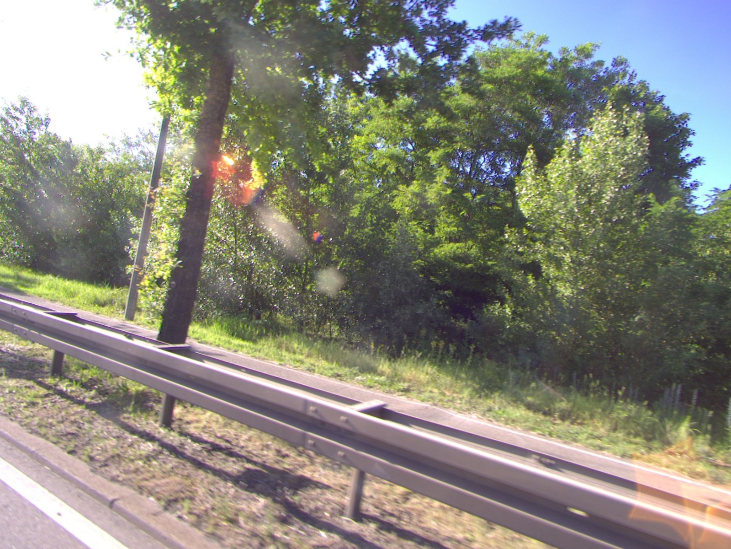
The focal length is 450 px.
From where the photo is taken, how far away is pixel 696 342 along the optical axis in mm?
10487

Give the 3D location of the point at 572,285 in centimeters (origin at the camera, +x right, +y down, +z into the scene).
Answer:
(460, 23, 986)

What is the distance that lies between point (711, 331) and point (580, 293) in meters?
2.65

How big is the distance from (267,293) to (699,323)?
9766mm

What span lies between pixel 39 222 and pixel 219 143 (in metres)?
21.0

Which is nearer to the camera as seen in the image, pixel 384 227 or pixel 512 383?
pixel 512 383

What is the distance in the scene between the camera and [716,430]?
27.3 ft

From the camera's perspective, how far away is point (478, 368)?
9285 mm

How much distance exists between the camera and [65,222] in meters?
18.5

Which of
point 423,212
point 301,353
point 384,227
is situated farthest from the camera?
point 423,212

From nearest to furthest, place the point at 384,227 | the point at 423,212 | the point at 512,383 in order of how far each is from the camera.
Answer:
the point at 512,383
the point at 384,227
the point at 423,212

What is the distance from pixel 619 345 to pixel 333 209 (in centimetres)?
726

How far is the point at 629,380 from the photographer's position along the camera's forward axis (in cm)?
935

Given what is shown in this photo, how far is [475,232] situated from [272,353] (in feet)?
25.9

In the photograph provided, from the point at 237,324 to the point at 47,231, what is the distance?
1578 centimetres

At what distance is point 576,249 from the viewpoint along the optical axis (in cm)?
977

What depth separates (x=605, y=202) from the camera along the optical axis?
29.4 feet

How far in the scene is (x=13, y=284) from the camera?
49.5 ft

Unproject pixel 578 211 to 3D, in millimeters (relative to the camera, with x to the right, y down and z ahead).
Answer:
(4463, -1276, 9326)

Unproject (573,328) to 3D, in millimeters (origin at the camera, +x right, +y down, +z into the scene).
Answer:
(4792, 1204, 10202)

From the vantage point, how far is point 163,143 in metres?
10.9

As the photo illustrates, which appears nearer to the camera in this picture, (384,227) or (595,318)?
(595,318)

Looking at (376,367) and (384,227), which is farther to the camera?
(384,227)
